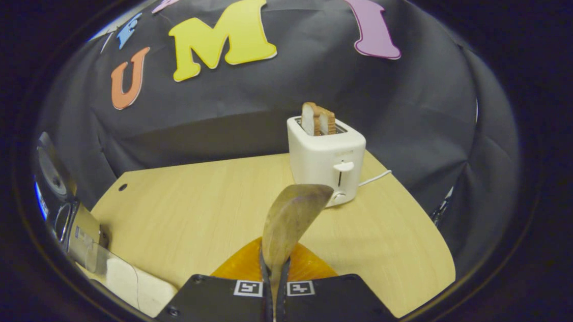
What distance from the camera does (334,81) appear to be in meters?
0.406

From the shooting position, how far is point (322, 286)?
0.195ft

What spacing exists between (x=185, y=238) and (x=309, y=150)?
0.319 metres

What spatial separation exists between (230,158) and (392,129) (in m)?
0.574

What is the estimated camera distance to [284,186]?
1.339ft

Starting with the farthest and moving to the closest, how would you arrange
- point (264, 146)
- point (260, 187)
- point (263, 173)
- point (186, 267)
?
point (264, 146) > point (263, 173) > point (260, 187) > point (186, 267)

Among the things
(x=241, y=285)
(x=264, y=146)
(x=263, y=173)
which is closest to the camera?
(x=241, y=285)

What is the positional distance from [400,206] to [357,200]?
4.33 inches

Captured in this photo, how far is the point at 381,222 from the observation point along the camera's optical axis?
279 mm

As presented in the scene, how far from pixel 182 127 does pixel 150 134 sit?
7.65 inches

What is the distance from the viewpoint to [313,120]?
341 mm

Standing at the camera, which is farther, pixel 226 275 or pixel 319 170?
pixel 319 170

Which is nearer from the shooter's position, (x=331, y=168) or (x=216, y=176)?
(x=331, y=168)

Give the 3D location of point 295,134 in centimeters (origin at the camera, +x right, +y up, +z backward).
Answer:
(1.9, 6.2, -34.1)

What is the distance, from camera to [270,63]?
38.6cm

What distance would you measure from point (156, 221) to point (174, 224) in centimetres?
6.9

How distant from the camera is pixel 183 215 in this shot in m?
0.326

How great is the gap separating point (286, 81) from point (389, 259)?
0.515 meters

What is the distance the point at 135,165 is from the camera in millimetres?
611

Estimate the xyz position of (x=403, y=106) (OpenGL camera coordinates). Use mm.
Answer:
(380, 210, -418)

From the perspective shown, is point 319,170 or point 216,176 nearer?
point 319,170

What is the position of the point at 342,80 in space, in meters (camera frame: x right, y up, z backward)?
(0.159, 0.257, -0.402)

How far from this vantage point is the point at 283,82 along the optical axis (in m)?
0.416
